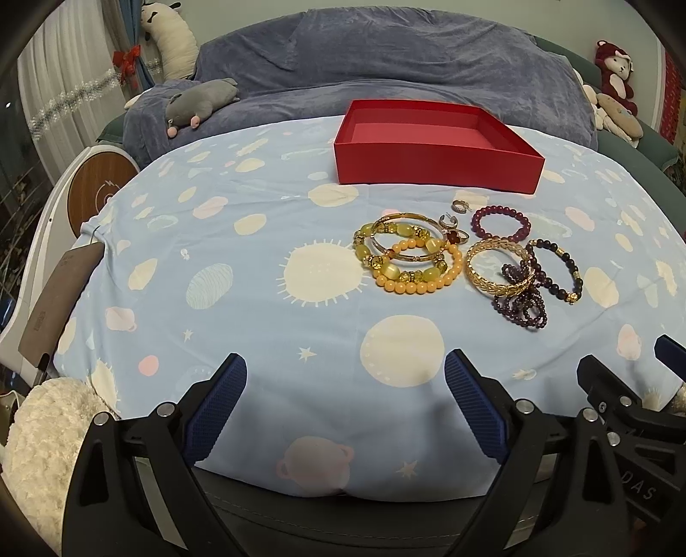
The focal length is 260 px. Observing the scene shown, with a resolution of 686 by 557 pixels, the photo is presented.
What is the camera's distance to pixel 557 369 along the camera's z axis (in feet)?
0.400

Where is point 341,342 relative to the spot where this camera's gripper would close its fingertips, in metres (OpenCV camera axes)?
(-0.001, 0.004, 0.029)

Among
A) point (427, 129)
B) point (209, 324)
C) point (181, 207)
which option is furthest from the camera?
point (427, 129)

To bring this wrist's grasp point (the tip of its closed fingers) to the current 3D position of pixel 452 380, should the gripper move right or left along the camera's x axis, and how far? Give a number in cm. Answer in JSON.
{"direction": "right", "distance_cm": 4.9}

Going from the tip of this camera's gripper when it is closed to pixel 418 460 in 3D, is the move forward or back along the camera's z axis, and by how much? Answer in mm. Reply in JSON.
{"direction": "back", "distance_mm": 24}

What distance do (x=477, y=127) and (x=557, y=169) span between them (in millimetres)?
170

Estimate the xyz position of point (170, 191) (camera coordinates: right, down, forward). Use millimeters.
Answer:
(-277, -140, 343)

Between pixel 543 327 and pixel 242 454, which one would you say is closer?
pixel 242 454

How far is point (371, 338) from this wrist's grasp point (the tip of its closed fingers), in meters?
0.033

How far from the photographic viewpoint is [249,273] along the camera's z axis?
0.674ft

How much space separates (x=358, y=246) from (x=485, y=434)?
0.528 ft

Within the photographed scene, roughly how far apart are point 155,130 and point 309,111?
2.396 ft

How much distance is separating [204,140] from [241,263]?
20.49 inches

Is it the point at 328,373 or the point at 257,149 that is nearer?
the point at 328,373

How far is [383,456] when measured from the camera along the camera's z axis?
0.364 ft

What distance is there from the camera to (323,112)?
2.667 feet

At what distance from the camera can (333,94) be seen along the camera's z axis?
0.847 meters

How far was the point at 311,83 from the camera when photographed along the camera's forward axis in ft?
3.468

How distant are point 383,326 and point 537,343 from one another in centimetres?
10.7

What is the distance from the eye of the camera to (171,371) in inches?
5.93

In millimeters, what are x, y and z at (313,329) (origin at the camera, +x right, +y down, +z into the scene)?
(-19, 33, 167)

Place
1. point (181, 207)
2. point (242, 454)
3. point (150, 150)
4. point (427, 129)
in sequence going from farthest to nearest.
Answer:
1. point (150, 150)
2. point (427, 129)
3. point (181, 207)
4. point (242, 454)

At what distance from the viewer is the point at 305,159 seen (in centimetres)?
34.0

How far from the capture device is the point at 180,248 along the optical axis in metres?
0.239

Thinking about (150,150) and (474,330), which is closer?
(474,330)

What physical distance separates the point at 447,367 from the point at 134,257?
1.088 ft

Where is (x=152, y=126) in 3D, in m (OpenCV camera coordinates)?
(-0.867, -0.694, 0.815)
